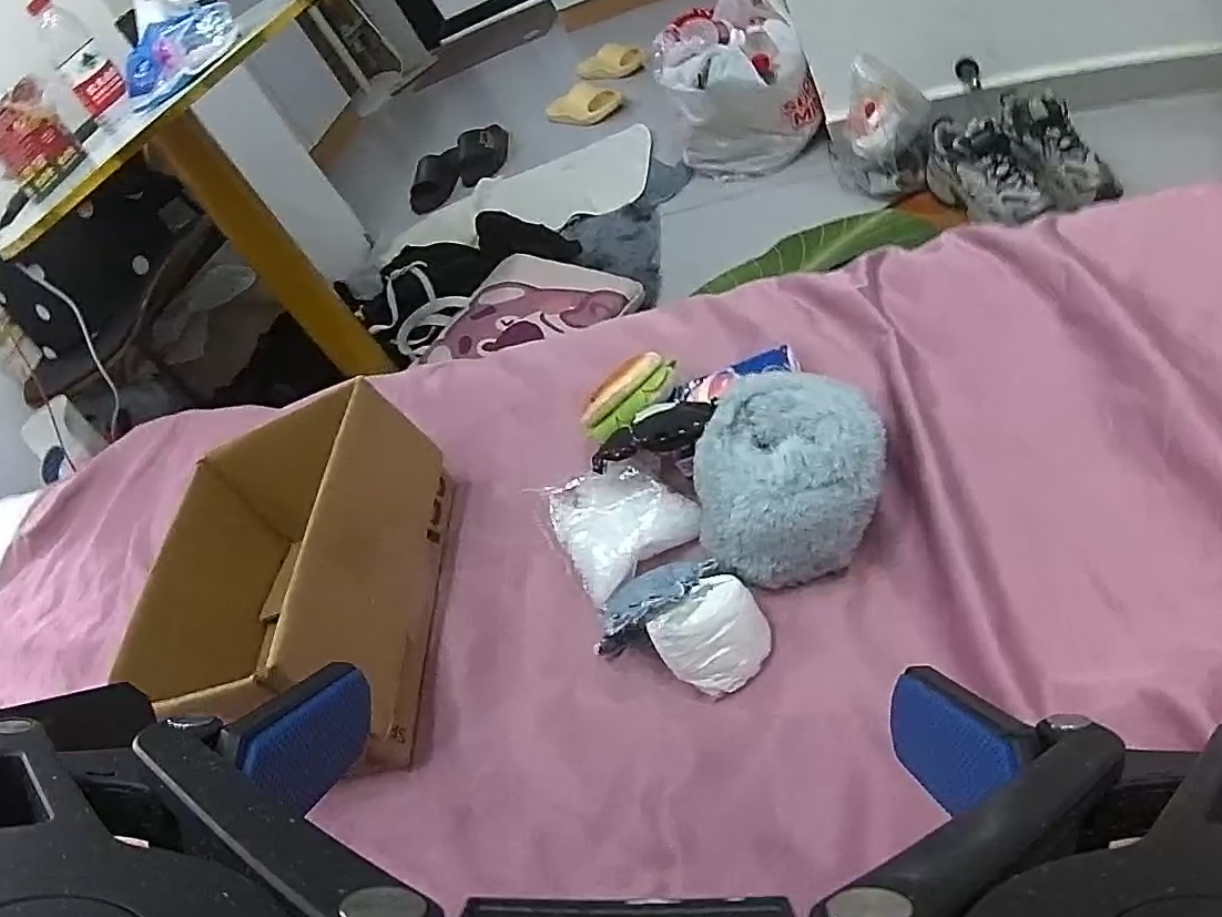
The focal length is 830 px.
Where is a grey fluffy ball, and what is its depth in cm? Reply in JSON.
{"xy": [792, 452], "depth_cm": 30.6}
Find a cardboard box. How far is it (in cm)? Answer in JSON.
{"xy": [244, 578], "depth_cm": 46.3}
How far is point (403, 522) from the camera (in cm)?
40.0
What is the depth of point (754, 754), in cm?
29.4
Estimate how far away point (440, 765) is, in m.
0.345
